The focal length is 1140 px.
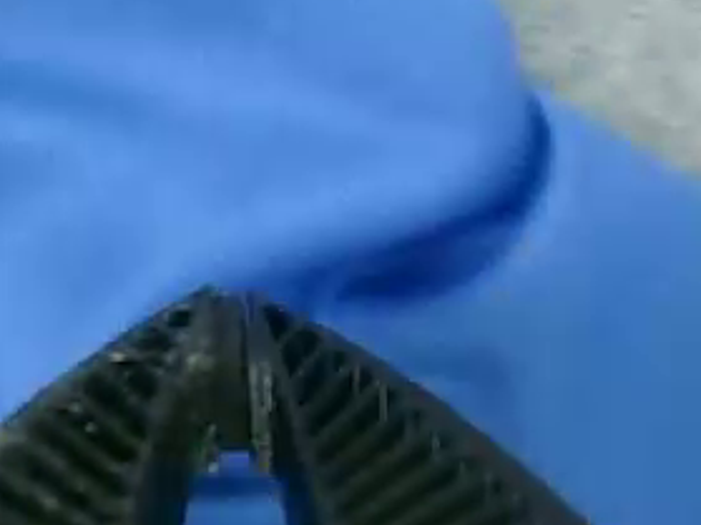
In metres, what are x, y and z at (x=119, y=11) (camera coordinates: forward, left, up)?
(0.150, 0.031, 0.034)

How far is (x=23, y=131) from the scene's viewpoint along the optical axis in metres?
0.151

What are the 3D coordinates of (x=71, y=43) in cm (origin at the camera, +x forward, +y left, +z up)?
(15.0, 3.7, 2.9)

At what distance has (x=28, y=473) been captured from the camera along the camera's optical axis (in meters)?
0.102

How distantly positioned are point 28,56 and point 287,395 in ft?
0.215

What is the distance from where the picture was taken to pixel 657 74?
182 mm

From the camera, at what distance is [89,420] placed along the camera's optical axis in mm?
109

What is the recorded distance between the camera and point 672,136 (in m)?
0.184

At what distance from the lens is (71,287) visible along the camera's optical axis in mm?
148

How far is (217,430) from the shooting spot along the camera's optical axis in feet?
0.409

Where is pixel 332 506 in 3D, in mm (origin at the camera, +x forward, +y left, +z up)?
(100, 2, -21)

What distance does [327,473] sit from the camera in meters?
0.104

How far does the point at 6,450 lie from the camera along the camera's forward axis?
0.338 ft
